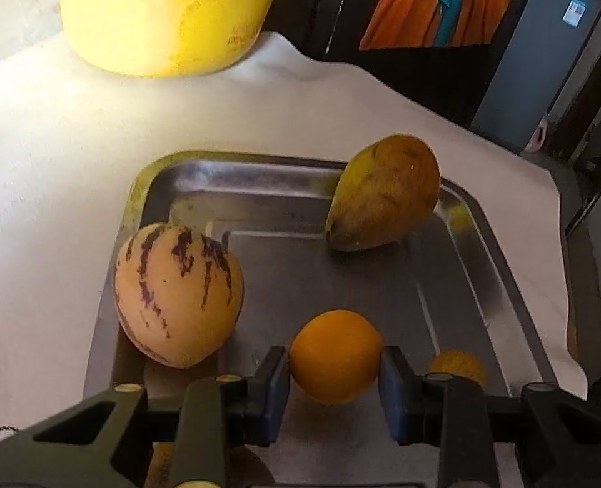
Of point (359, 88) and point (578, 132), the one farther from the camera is point (578, 132).
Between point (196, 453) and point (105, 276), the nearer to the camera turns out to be point (196, 453).
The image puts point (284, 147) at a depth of 31.4 cm.
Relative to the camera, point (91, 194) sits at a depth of 24.0 cm.
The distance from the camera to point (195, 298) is 16.0 cm.
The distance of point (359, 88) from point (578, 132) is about 205.9 cm.
